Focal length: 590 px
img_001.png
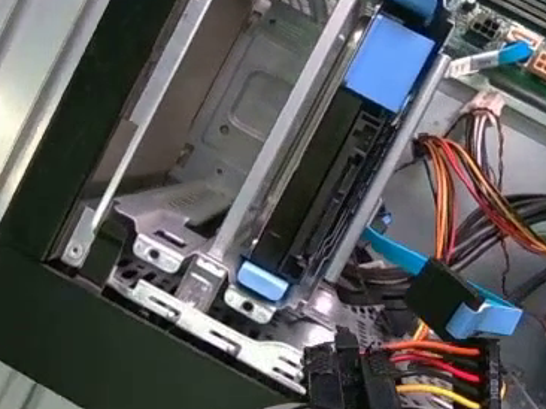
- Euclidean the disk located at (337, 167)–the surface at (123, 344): 0.090 m
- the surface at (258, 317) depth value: 0.202 m
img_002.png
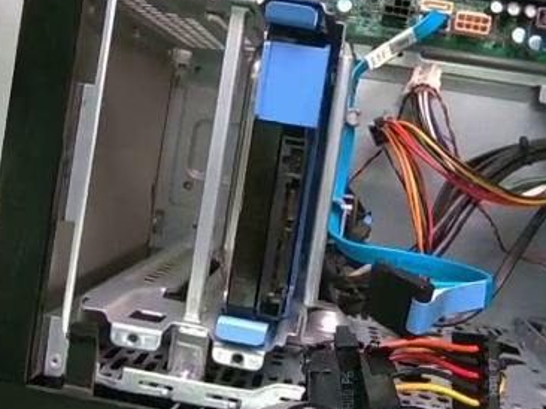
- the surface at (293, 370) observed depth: 0.208 m
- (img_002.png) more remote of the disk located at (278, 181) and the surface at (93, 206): the surface at (93, 206)
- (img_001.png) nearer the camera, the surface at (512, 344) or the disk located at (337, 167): the disk located at (337, 167)
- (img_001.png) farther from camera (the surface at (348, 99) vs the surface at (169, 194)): the surface at (169, 194)
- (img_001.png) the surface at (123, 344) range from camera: 0.193 m
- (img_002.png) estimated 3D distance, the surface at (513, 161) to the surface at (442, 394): 0.153 m
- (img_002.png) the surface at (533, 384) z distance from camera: 0.258 m
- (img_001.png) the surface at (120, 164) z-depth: 0.194 m
